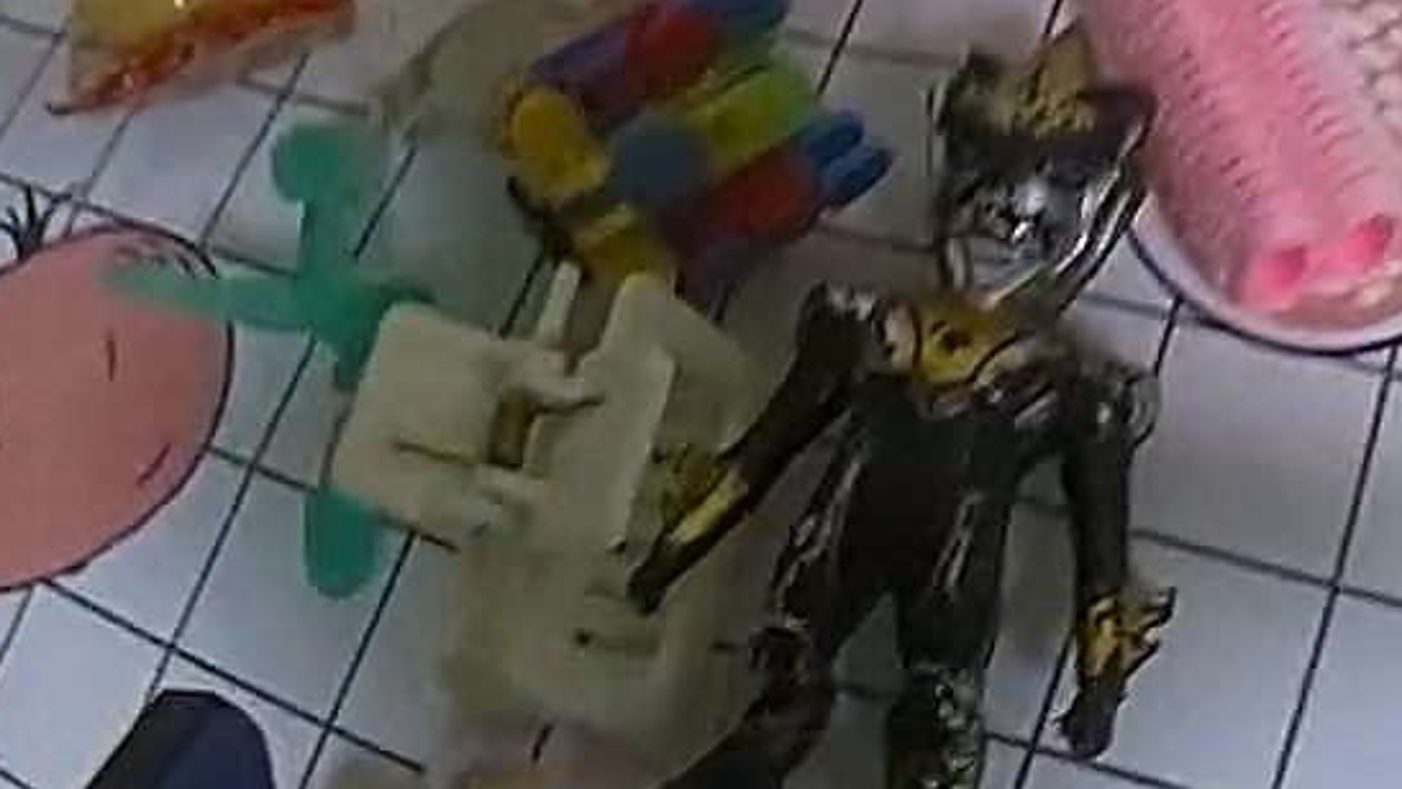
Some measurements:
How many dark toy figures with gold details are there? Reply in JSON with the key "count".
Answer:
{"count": 1}
Would the object located at x=693, y=124 make it through a 7 cm-wide passage? Write 1 for yes and 0 for no.
Answer:
1
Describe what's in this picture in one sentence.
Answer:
A dark toy figure with gold and silver details lies on a white surface with a dark grid, next to a cream plastic piece, a green plastic piece, a multicoloured toy and something pink and ribbed.
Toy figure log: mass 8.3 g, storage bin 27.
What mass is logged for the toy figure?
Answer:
The logged mass is 8.3 g.
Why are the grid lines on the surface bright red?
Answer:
The grid lines aren't red, they're dark.
At what distance from the camera does the object located at x=693, y=124 appear? A rough figure will do.
Answer:
The picture puts the object located at x=693, y=124 at a depth of 18 cm.
